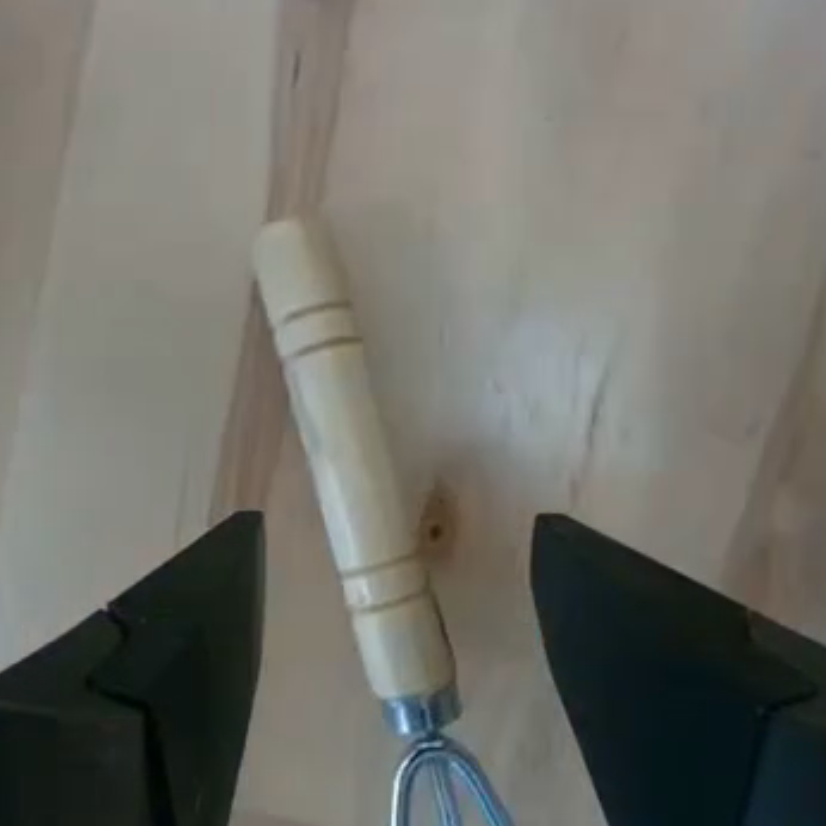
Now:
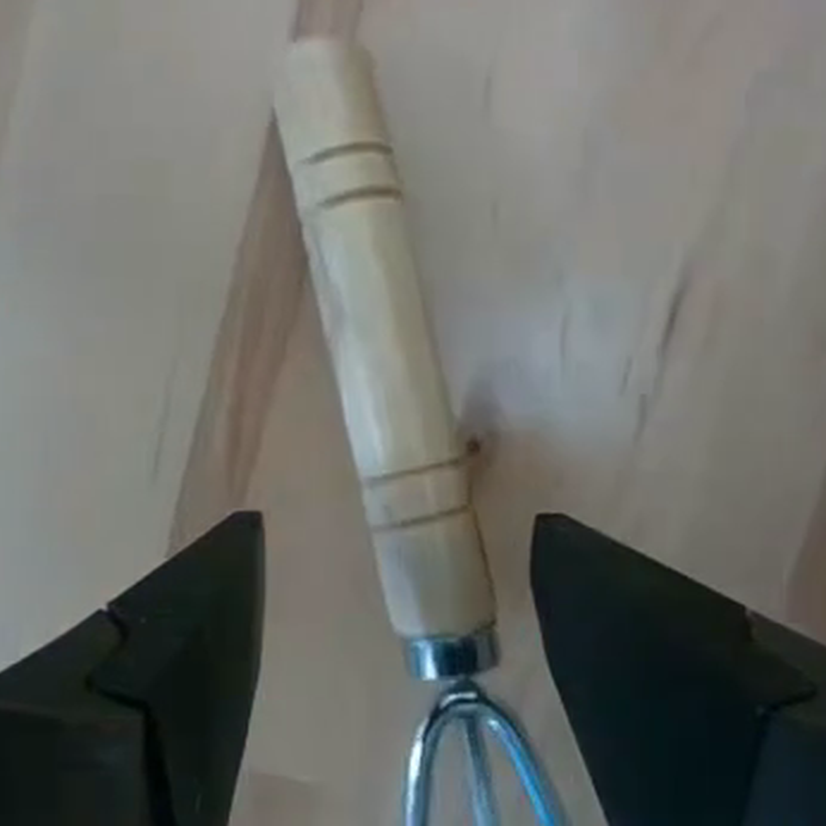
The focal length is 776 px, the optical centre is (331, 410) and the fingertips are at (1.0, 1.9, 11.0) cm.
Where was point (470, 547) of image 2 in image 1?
[431, 624]
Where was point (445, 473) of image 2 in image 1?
[405, 565]
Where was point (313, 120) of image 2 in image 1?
[287, 286]
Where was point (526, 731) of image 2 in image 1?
[485, 773]
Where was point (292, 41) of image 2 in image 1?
[266, 222]
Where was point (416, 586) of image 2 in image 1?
[388, 657]
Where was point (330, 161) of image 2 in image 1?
[302, 319]
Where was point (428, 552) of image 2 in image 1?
[395, 629]
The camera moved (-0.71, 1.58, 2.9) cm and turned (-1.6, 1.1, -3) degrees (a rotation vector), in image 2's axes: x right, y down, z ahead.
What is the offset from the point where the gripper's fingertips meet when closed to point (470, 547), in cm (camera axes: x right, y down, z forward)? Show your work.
In image 1: (431, 624)
Lens distortion: small
Without the rotation = (431, 624) rotated by (1.6, -1.1, 3) degrees = (405, 605)
Disparity in x = 405 - 470 = -65 px
Pixels from centre = 405 - 331 = 74 px
Depth = (focal length * move right - pixels from centre * move ahead) / disparity = (776 * (-0.71) - 74 * 2.9) / (-65) = (-550.96 - 214.6) / (-65) = -765.56 / (-65) = 11.8 cm
Right of the camera = (x - centre x) * depth / focal length = (470 - 331) * 11.8 / 776 = 2.1 cm
Down from the camera = (y - centre y) * depth / focal length = (547 - 410) * 11.8 / 776 = 2.1 cm
Offset = (right, down, depth) - fingertips = (2.1, 2.1, 11.8) - (1.0, 1.9, 11.0) = (1.1, 0.2, 0.8) cm
Would the fingertips close on that exact spot? maybe
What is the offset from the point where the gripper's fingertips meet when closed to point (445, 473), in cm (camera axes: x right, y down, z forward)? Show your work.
In image 1: (405, 565)
Lens distortion: small
Without the rotation = (405, 565) rotated by (1.6, -1.1, 3) degrees = (382, 546)
Disparity in y = 546 - 473 = 73 px
Pixels from centre = 546 - 410 = 136 px
Depth = (focal length * move down - pixels from centre * move ahead) / disparity = (776 * 1.58 - 136 * 2.9) / 73 = (1226.08 - 394.4) / 73 = 831.68 / 73 = 11.4 cm
Right of the camera = (x - centre x) * depth / focal length = (445 - 331) * 11.4 / 776 = 1.7 cm
Down from the camera = (y - centre y) * depth / focal length = (473 - 410) * 11.4 / 776 = 0.9 cm
Offset = (right, down, depth) - fingertips = (1.7, 0.9, 11.4) - (1.0, 1.9, 11.0) = (0.7, -1.0, 0.4) cm
Would the fingertips close on that exact spot? maybe
